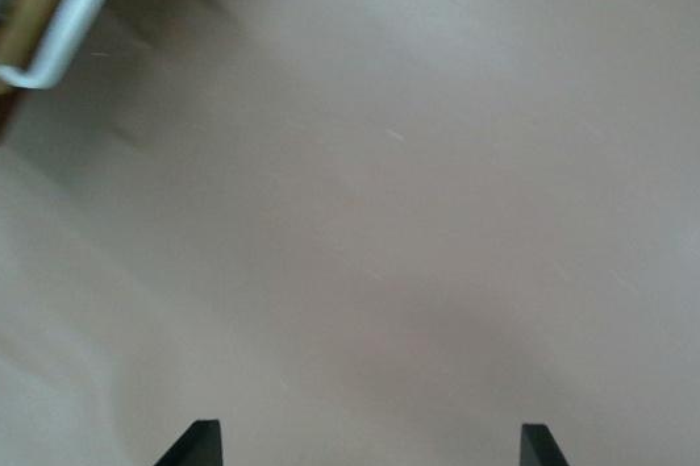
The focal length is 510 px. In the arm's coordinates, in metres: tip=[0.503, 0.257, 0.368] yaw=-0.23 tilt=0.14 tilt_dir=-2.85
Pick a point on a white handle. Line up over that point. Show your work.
White handle: pixel (45, 70)
Spot straight below the gripper: (439, 242)
Error right in the image ≈ -0.304 m
Error up in the image ≈ 0.158 m
Image right, in the arm's axes = (cos(yaw), sin(yaw)) = (cos(-0.23), sin(-0.23)) = (0.974, -0.228)
Image up, in the arm's axes = (-sin(yaw), cos(yaw)) = (0.228, 0.974)
Move = error right × image right + error up × image up = -0.304 × (0.974, -0.228) + 0.158 × (0.228, 0.974) = (-0.260, 0.223) m
Target = tip + move = (0.503, 0.257) + (-0.260, 0.223) = (0.243, 0.480) m
Distance to move = √((-0.260)² + 0.223²) = 0.343 m
Lined up already (within 0.02 m)? 0.343 ≥ 0.02, so no
